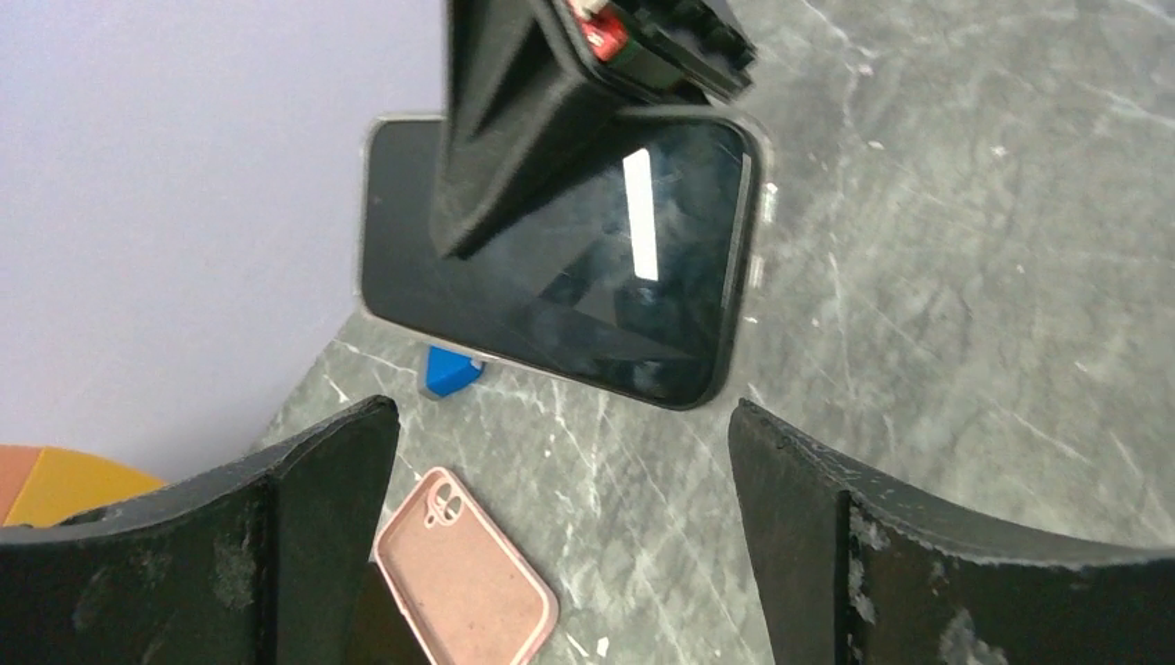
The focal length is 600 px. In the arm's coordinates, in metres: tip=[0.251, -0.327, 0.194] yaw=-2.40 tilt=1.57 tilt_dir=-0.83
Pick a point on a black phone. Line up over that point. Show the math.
Black phone: pixel (593, 297)
Spot straight below the gripper: (778, 590)
Error right in the picture ≈ 0.011 m (as if seen from straight overhead; perspective puts the point's pixel left of the landing spot)
Error up in the picture ≈ 0.031 m
Picture right, in the arm's axes = (cos(yaw), sin(yaw)) = (cos(-2.40), sin(-2.40)) = (-0.737, -0.675)
Picture up, in the arm's axes = (-sin(yaw), cos(yaw)) = (0.675, -0.737)
Move = error right · picture right + error up · picture up = 0.011 · (-0.737, -0.675) + 0.031 · (0.675, -0.737) = (0.013, -0.030) m
Goal = tip + move = (0.251, -0.327) + (0.013, -0.030) = (0.264, -0.357) m
Length of the move = √(0.013² + (-0.030)²) = 0.033 m
Already lined up (within 0.02 m)? 0.033 ≥ 0.02, so no
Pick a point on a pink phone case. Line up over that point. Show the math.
Pink phone case: pixel (478, 606)
Spot straight below the gripper: (778, 590)
Error right in the picture ≈ -0.172 m
Error up in the picture ≈ 0.015 m (as if seen from straight overhead; perspective puts the point's pixel below the landing spot)
Picture right, in the arm's axes = (cos(yaw), sin(yaw)) = (cos(-2.40), sin(-2.40)) = (-0.737, -0.675)
Picture up, in the arm's axes = (-sin(yaw), cos(yaw)) = (0.675, -0.737)
Move = error right · picture right + error up · picture up = -0.172 · (-0.737, -0.675) + 0.015 · (0.675, -0.737) = (0.137, 0.105) m
Goal = tip + move = (0.251, -0.327) + (0.137, 0.105) = (0.388, -0.222) m
Length of the move = √(0.137² + 0.105²) = 0.173 m
Already lined up (within 0.02 m)? 0.173 ≥ 0.02, so no
